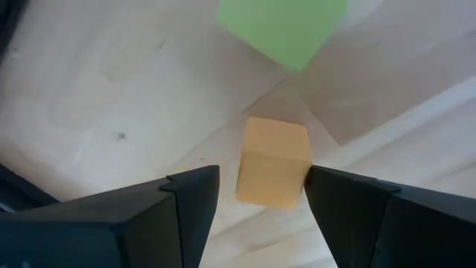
The real-world length of the pale orange block comes to approximately 0.042 m.
Width-wise, the pale orange block comes in at 0.028 m.
Measured from the camera, the pale orange block is 0.101 m away.
